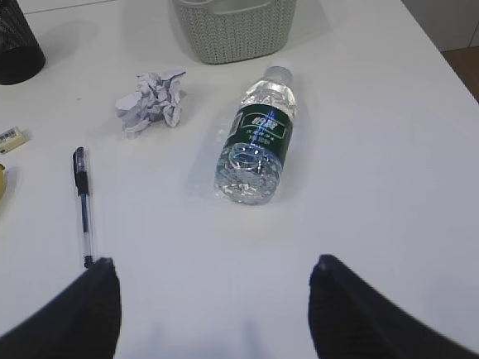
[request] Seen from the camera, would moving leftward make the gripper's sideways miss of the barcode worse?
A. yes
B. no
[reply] B
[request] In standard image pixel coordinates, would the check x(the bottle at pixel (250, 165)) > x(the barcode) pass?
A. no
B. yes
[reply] B
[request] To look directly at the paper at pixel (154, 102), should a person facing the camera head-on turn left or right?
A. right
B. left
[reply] A
